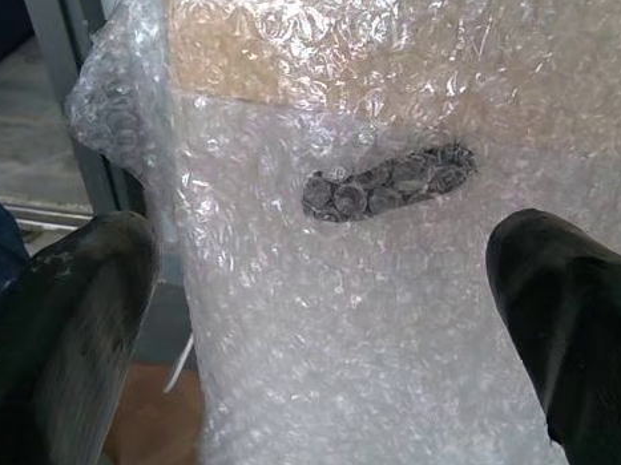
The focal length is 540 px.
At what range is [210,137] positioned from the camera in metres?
0.175

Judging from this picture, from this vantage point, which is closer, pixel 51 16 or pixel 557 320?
pixel 557 320

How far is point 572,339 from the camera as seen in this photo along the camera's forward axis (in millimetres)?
75

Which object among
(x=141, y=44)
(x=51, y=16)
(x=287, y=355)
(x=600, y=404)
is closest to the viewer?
(x=600, y=404)

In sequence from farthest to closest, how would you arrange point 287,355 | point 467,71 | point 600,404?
point 287,355
point 467,71
point 600,404

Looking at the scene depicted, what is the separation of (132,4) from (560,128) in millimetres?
136

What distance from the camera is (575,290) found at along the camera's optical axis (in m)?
0.075

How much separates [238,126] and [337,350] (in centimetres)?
9.9

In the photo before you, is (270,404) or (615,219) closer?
(615,219)

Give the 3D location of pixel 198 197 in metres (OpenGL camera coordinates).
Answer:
(-0.040, 0.013, -0.191)

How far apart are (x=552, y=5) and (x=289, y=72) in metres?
0.072

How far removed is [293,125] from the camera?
16.4cm

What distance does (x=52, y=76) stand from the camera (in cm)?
73.2

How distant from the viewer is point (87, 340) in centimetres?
6.9

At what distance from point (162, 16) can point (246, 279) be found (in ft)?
0.318

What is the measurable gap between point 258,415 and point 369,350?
8.1 centimetres

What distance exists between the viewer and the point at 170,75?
0.168 metres

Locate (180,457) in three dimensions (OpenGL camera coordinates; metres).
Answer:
(-0.214, -0.368, -0.880)

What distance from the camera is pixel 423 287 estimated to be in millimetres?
188

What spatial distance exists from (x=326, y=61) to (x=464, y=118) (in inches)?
1.68

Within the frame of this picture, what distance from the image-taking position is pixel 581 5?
5.26 inches

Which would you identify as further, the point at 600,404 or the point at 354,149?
the point at 354,149

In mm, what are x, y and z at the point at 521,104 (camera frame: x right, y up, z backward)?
(58, 35, -147)
